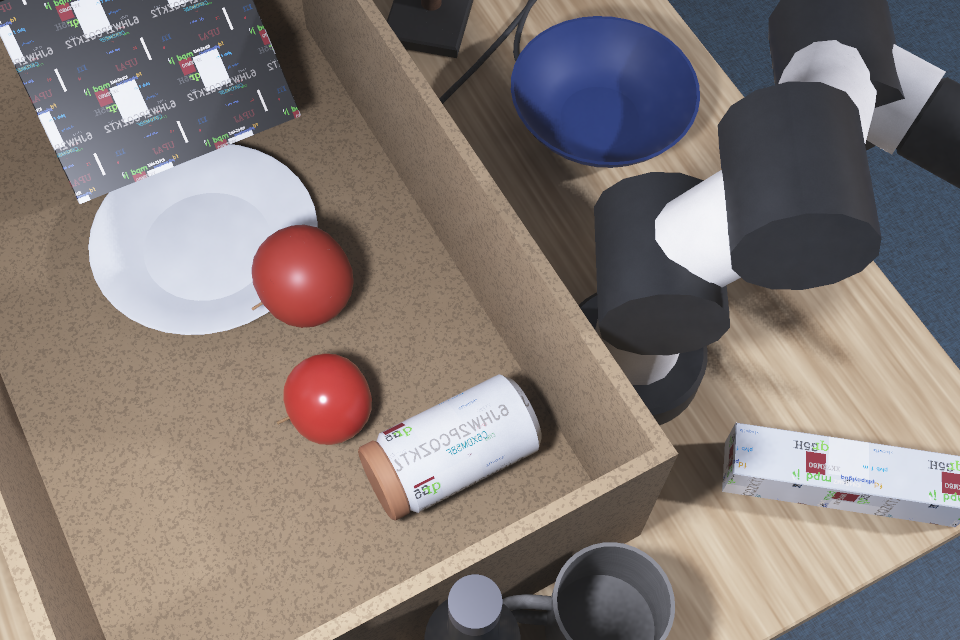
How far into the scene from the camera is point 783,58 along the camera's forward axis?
2.810 ft

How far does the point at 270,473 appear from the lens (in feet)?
2.966

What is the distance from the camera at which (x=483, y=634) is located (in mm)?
642

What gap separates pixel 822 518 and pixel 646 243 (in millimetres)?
288

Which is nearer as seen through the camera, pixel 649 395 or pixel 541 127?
pixel 649 395

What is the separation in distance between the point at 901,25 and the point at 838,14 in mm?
1470

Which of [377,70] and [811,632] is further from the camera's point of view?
[811,632]

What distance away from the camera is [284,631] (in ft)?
2.776

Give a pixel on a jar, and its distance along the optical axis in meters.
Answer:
[451,446], 0.848 meters

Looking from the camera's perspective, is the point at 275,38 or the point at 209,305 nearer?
the point at 209,305

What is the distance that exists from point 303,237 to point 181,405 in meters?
0.174

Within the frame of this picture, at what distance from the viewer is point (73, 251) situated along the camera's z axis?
99.7 cm

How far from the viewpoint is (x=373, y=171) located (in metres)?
1.044

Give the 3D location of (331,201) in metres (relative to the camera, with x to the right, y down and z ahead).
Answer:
(-0.133, -0.106, 1.027)

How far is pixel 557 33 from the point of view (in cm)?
107.6

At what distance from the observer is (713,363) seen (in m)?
0.962

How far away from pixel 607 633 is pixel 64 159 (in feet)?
1.864

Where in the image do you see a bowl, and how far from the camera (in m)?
(605, 91), 1.092 m

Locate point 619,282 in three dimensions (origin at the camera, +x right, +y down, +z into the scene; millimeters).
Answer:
(94, -25, 775)
